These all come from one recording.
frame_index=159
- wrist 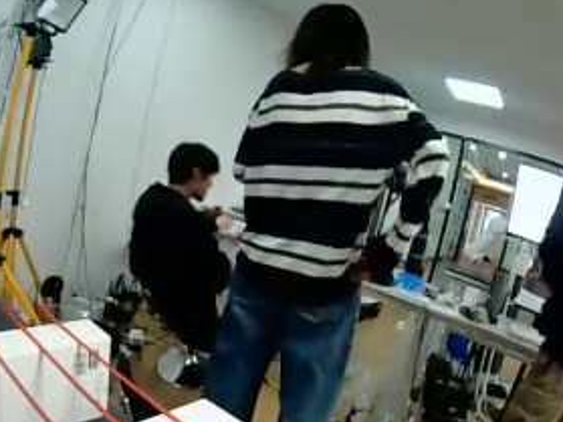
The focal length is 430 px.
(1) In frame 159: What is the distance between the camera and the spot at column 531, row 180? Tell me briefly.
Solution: Estimated at 1.78 m.
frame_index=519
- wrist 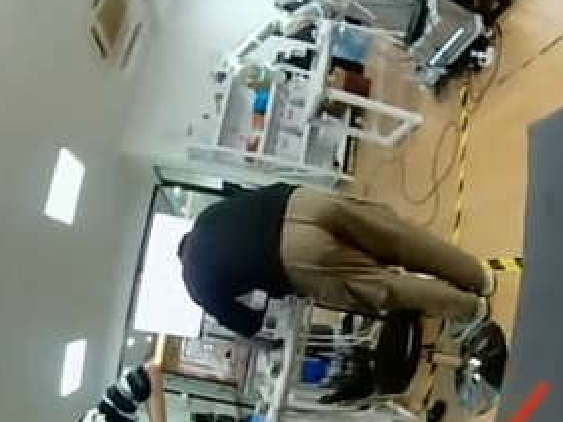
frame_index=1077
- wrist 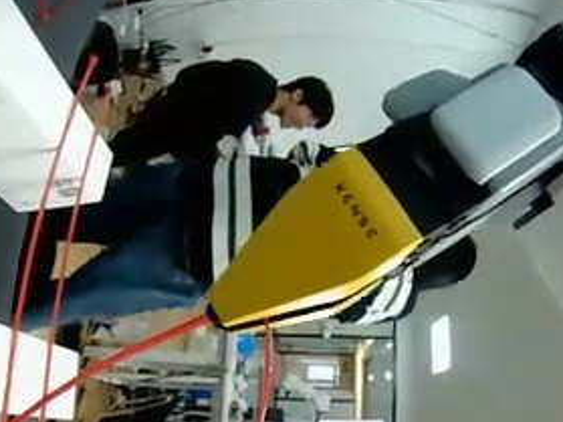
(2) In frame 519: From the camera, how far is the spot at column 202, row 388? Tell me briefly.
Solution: The depth is 5.35 m.
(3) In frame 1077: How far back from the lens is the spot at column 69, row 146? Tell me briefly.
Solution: Roughly 0.34 m.
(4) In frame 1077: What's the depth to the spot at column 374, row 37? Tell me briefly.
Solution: Estimated at 2.70 m.
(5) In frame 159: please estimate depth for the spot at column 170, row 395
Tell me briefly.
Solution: About 1.87 m from the camera.
